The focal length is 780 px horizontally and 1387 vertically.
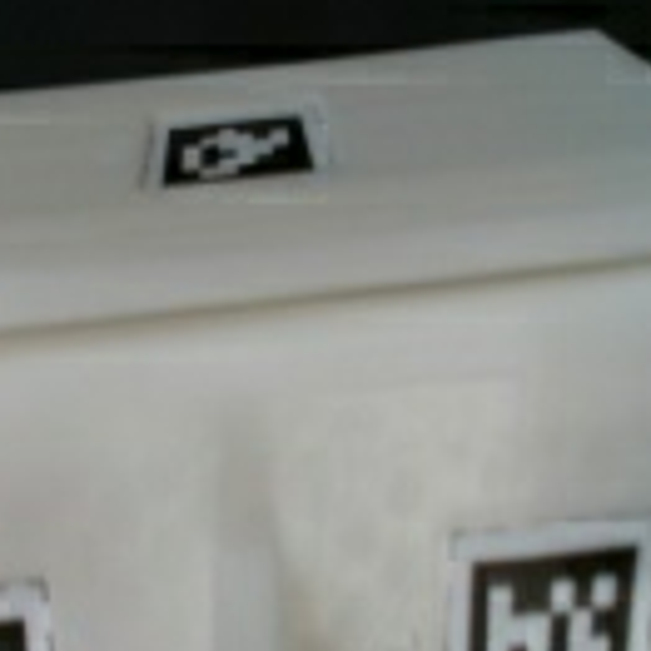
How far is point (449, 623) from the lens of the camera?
0.10 metres

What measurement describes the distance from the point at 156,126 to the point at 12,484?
0.04 metres

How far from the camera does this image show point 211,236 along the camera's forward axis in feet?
0.29

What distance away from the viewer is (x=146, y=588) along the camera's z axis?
9.2 cm

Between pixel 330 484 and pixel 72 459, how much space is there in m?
0.03

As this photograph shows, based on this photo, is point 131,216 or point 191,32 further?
point 191,32

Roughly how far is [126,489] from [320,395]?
0.076 ft

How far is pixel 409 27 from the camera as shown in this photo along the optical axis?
0.14 metres

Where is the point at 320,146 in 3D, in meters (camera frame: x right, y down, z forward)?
(-0.001, -0.014, 0.108)

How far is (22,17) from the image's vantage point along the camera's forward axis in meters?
0.13

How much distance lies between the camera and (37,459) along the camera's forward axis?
8.7cm

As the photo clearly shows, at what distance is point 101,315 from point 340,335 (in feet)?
0.09

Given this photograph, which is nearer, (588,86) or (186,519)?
(186,519)

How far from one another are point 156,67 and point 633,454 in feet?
0.27

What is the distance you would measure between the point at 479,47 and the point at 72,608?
8.6 cm

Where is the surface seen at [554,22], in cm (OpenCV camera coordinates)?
(3.9, -3.0, 14.1)

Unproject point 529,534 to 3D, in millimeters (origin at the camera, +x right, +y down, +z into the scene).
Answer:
(24, 14, 96)

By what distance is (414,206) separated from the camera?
91mm

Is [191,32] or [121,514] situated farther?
[191,32]

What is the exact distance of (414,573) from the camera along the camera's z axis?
95mm

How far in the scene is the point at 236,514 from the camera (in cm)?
9.1
